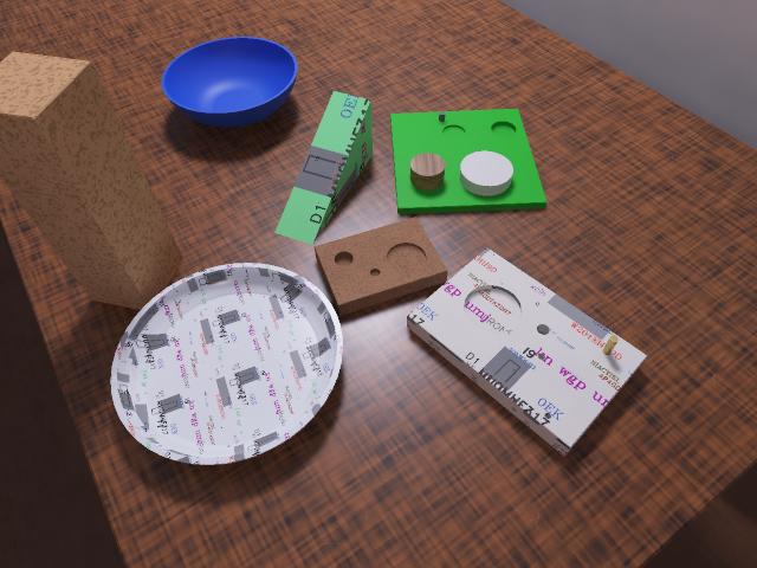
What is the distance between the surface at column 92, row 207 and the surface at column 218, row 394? 16.1 cm
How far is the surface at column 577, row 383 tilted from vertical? 90 deg
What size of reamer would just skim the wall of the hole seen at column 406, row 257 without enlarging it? 3.5 cm
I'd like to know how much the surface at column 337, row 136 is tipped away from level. 26 deg
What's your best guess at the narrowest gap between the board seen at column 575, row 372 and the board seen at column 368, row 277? 0.8 cm
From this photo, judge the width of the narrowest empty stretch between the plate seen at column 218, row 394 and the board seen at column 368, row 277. 0.8 cm
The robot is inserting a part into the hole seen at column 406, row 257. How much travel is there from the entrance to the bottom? 0.4 cm
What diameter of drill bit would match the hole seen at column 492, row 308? 4.7 cm
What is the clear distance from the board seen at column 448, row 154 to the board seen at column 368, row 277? 1.8 cm
